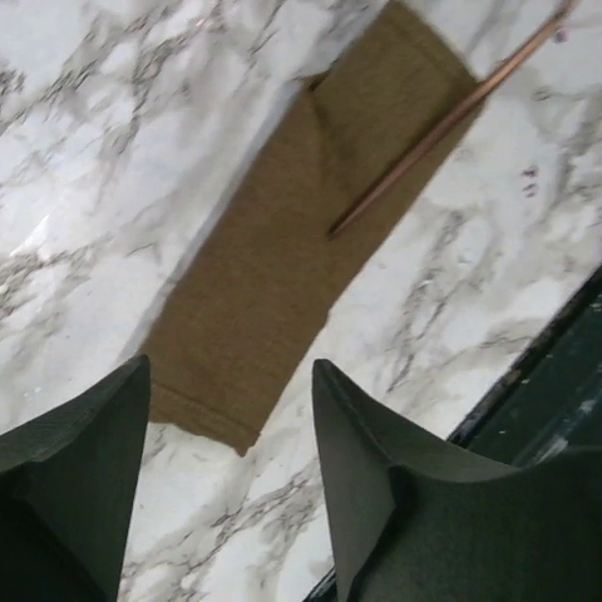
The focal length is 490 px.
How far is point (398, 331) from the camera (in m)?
0.32
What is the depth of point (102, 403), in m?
0.10
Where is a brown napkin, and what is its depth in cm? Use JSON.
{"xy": [232, 332], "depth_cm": 27.3}
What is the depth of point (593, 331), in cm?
36.0
